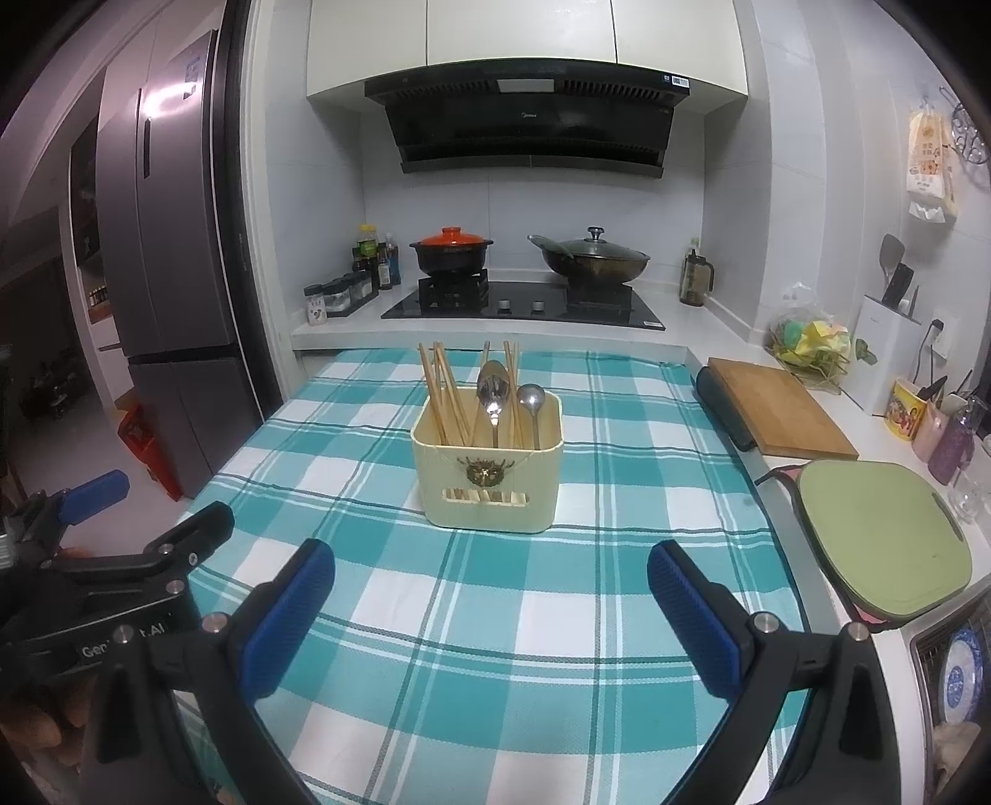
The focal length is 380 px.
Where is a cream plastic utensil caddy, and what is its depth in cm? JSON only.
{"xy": [445, 468], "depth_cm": 39.6}
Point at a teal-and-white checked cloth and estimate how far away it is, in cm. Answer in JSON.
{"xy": [462, 666], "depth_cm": 30.2}
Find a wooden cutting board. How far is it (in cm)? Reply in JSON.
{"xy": [790, 426], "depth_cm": 46.8}
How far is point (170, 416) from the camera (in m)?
1.15
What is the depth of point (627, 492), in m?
0.49
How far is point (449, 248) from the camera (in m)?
0.98
